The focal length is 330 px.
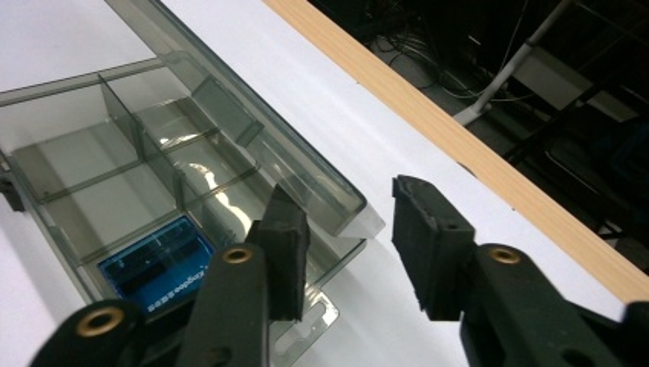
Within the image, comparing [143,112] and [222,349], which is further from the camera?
[143,112]

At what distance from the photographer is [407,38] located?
1810mm

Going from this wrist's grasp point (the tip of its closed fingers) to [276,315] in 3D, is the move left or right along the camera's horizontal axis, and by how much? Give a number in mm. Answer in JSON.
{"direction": "left", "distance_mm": 20}

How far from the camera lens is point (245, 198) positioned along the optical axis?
0.778ft

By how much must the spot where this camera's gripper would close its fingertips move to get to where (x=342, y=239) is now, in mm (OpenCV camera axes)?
(4, 34, 126)

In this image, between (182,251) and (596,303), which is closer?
(182,251)

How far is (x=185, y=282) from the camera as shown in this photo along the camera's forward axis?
17.2cm

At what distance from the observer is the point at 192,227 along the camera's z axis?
0.191 meters

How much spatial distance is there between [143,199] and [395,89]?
1.036 feet

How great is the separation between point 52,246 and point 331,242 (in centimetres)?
15.4

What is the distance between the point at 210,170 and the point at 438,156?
0.211 metres

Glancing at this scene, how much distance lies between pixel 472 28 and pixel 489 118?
1.748 ft

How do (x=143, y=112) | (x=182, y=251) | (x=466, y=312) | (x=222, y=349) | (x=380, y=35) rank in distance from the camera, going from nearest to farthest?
(x=222, y=349) → (x=466, y=312) → (x=182, y=251) → (x=143, y=112) → (x=380, y=35)

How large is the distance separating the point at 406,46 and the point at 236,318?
1.906 meters

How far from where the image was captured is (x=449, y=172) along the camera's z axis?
315 mm

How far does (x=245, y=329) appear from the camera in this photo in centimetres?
5.0

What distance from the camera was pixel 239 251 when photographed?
70mm

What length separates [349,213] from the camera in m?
0.087

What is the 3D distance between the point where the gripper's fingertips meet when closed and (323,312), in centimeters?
8.6

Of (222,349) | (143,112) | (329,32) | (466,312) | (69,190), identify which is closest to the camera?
(222,349)

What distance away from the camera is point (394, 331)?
8.33 inches

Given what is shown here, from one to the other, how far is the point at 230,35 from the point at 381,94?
7.21 inches

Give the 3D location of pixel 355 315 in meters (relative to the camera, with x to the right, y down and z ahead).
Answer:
(0.020, 0.084, 0.210)

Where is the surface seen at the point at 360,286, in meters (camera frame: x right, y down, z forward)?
(0.024, 0.070, 0.223)

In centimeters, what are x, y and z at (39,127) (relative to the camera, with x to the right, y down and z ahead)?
(-18.2, -3.5, 21.1)

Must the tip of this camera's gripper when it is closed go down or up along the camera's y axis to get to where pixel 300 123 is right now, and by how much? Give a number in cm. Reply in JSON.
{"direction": "up", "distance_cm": 6.1}

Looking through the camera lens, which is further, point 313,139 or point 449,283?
point 313,139
